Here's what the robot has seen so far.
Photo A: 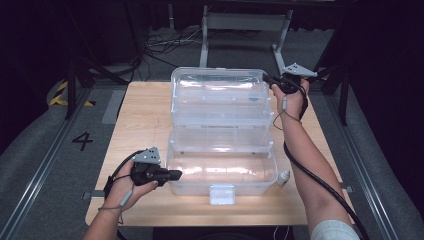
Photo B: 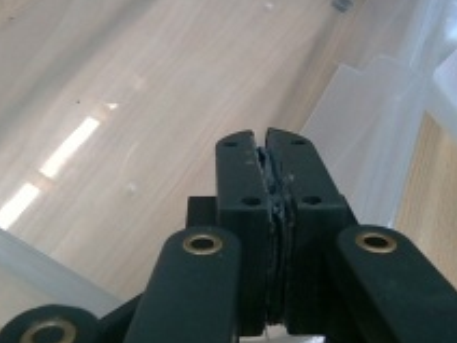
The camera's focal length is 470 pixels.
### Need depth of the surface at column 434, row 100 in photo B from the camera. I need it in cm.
About 17.1 centimeters from the camera.

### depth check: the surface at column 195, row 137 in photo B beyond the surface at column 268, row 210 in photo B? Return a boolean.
true

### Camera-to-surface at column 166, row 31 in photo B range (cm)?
Roughly 26.7 centimeters.

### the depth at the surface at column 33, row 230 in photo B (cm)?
Estimated at 18.4 centimeters.

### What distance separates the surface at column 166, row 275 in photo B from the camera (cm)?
About 6.9 centimeters.

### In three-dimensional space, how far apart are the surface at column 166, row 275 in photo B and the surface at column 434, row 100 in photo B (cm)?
Around 13.9 centimeters, point to point.

